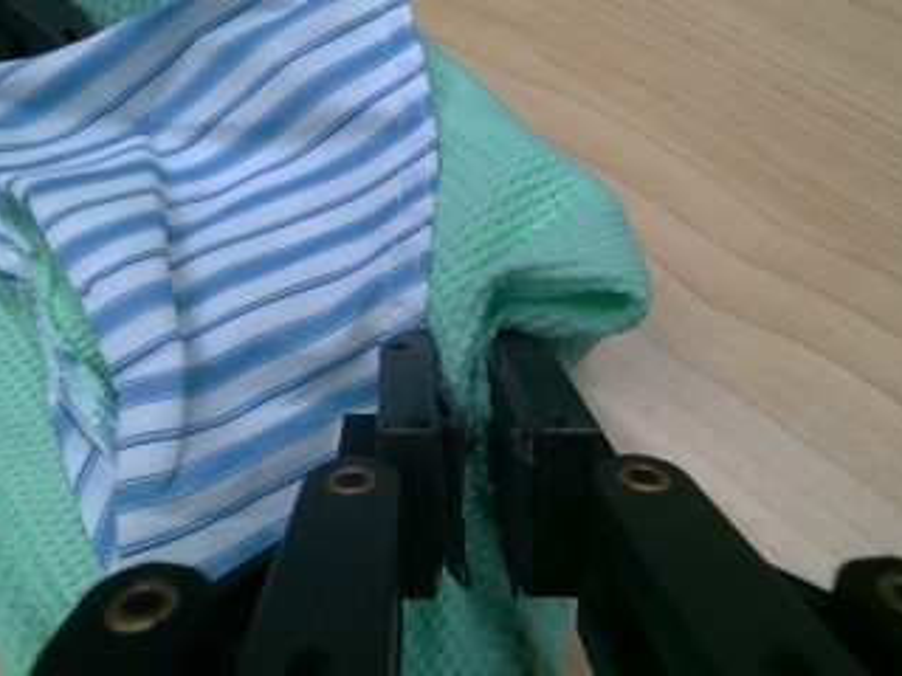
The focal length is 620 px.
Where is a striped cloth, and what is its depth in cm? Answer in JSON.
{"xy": [195, 159], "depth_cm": 12.0}
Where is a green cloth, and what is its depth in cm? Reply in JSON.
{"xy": [539, 268], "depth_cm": 9.0}
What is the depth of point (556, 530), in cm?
7.4
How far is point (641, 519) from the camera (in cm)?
6.2
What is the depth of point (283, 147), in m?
0.12
